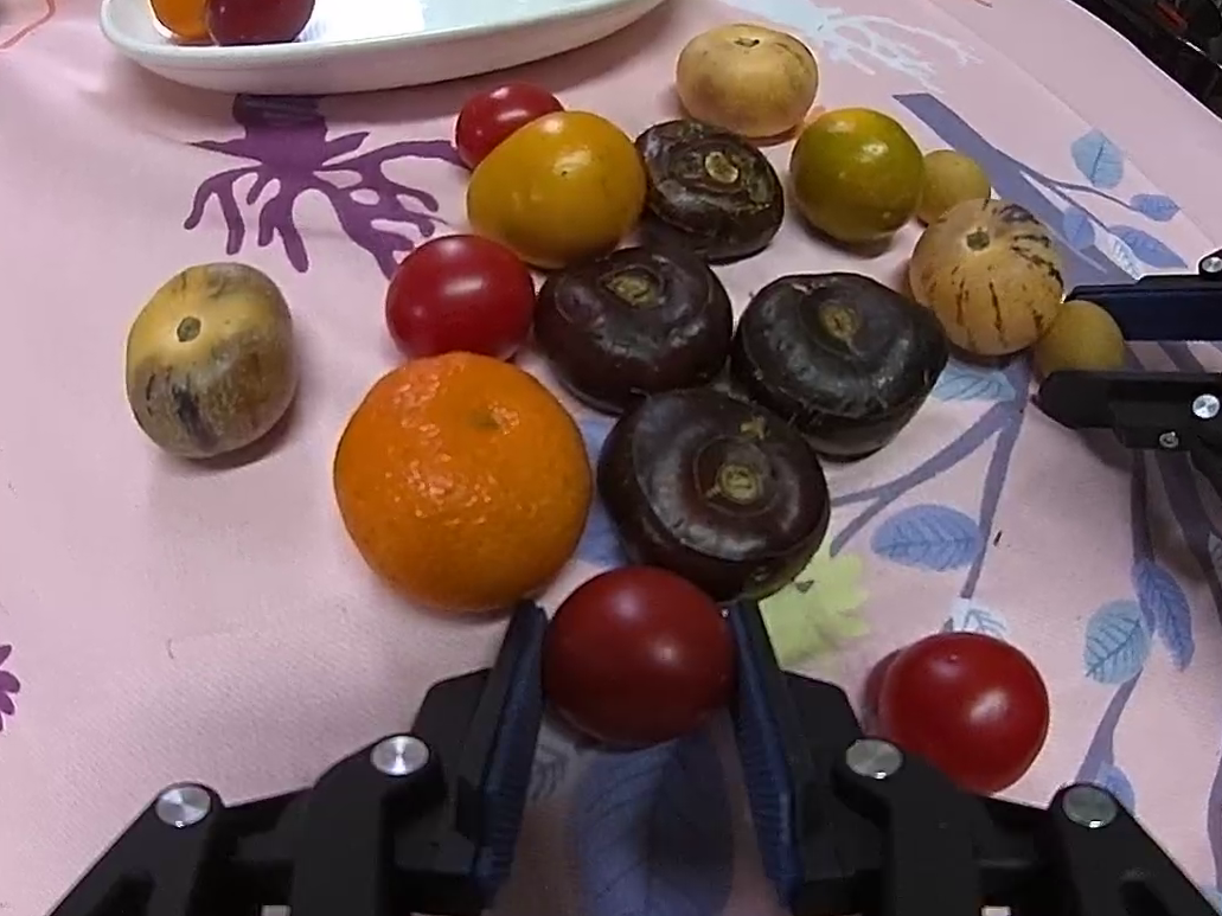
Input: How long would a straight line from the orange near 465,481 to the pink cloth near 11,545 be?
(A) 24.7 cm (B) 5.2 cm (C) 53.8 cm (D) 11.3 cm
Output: (D) 11.3 cm
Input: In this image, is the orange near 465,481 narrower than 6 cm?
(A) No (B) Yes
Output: (B) Yes
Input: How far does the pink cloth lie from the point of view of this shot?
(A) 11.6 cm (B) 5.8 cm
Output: (A) 11.6 cm
